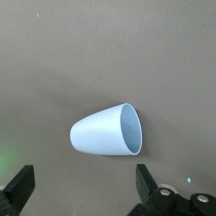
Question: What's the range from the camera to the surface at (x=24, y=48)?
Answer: The depth is 368 mm.

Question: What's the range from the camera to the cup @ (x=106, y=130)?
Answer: The depth is 240 mm.

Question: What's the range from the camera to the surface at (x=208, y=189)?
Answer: The depth is 266 mm.

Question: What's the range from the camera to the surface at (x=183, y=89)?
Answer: The depth is 261 mm.

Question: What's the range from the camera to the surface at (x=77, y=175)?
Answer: The depth is 359 mm.

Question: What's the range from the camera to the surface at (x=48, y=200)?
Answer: The depth is 404 mm.

